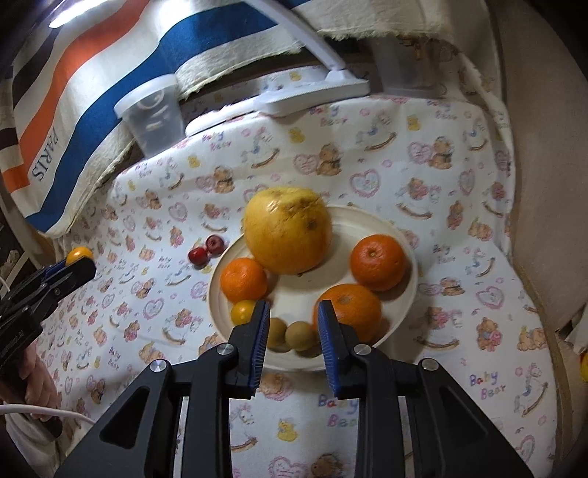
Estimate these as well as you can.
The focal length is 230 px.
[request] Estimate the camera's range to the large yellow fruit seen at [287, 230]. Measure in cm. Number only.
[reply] 18.3
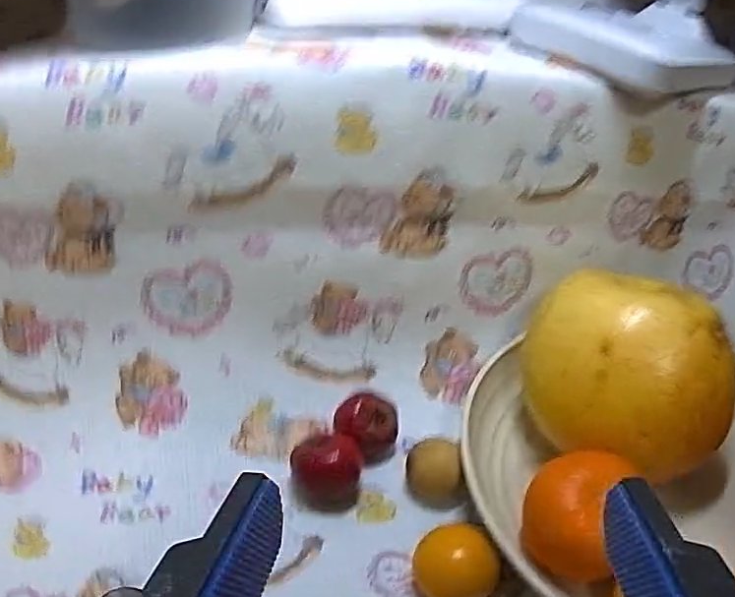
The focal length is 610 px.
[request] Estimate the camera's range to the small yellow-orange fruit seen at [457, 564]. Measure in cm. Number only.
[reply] 17.3
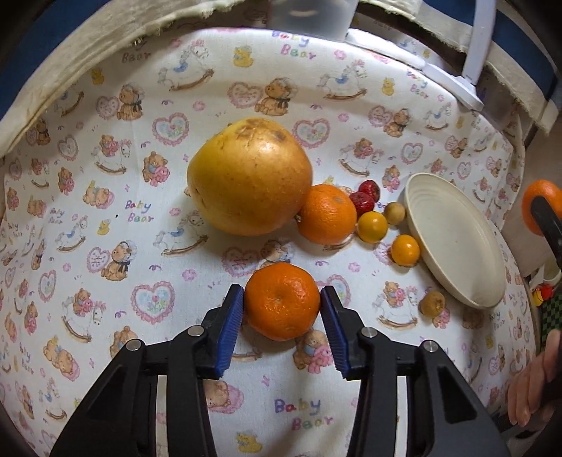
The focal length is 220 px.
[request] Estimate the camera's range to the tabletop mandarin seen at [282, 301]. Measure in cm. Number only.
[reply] 10.7
